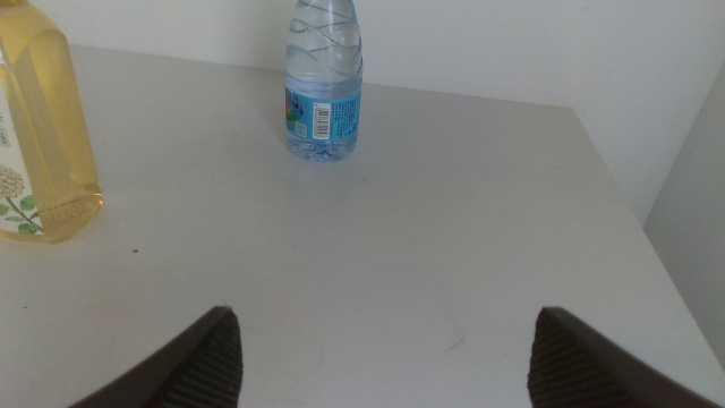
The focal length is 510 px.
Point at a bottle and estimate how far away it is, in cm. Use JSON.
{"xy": [323, 83], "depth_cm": 40.2}
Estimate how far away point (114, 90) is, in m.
0.544
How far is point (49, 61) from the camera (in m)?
0.290
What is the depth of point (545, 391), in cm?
11.0
